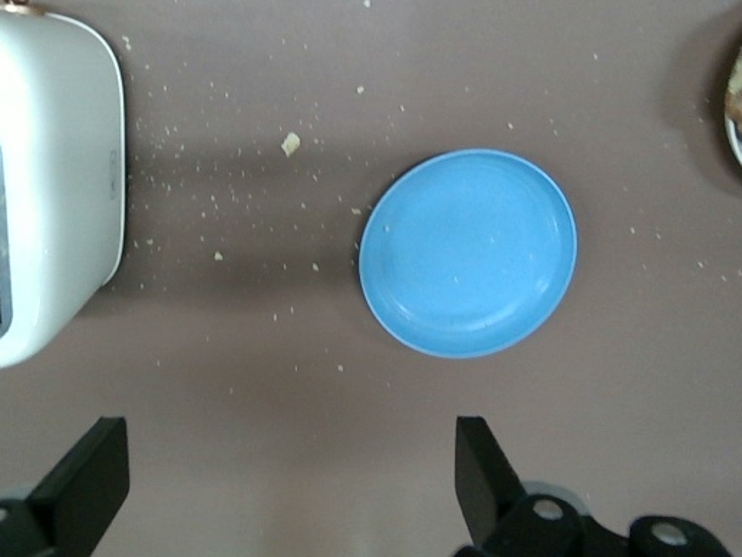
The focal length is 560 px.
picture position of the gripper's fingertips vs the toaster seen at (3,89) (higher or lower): lower
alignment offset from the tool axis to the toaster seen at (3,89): 16.9 cm to the left and 12.0 cm up
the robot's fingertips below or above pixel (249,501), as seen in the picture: above
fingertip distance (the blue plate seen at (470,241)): 37.9 cm
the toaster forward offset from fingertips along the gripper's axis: 15.0 cm
